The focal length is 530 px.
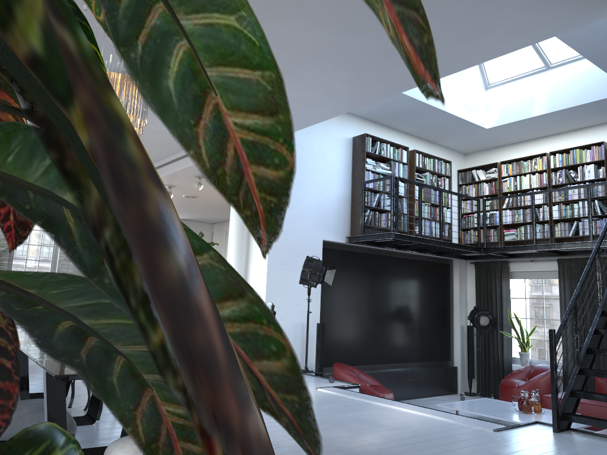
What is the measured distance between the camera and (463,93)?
28.1 ft

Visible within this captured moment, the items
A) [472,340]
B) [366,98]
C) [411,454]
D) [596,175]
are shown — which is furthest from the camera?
[472,340]

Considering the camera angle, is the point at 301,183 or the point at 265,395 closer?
the point at 265,395

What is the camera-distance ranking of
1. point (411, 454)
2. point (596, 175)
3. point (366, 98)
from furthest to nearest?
point (596, 175) > point (366, 98) > point (411, 454)

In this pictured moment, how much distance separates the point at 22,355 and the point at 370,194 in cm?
597

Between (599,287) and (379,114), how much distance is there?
4.35m

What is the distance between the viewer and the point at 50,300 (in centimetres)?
84

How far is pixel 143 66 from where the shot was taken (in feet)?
2.94

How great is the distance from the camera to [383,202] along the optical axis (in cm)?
836

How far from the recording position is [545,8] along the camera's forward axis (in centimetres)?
411

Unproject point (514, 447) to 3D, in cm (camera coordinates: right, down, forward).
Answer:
(153, 174, 381)

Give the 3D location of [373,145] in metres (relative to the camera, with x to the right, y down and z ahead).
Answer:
(1.12, -0.98, 8.43)

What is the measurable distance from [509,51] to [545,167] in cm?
461

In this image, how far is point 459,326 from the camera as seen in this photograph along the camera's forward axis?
965 cm

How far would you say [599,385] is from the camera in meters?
7.55

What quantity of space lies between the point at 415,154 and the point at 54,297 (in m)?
8.56

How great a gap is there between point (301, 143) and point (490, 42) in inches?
140

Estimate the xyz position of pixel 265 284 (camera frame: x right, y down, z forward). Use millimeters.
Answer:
(-517, 1050, 7099)

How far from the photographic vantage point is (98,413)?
13.2 feet

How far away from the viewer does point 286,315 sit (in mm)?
7225

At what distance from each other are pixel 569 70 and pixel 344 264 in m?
4.49

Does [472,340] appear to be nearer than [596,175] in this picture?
No

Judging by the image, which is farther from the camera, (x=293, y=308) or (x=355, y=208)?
(x=355, y=208)
